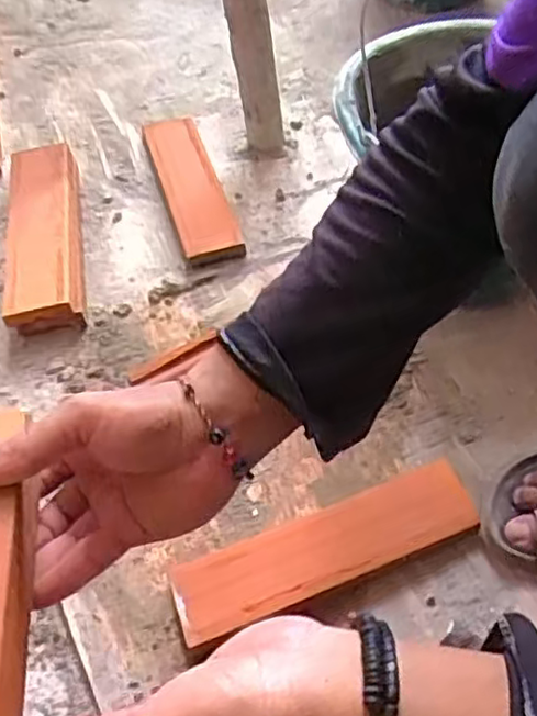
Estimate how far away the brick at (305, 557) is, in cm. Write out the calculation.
Edge pixels: (177, 614), (464, 485)
Actual span ≈ 23.8 cm
Span in pixels = √((464 − 177)² + (614 − 485)²) = 315 px
Focal length ≈ 730 px
Distance from the camera = focal length × actual span / span in pixels = 730 × 23.8 / 315 = 55.2 cm
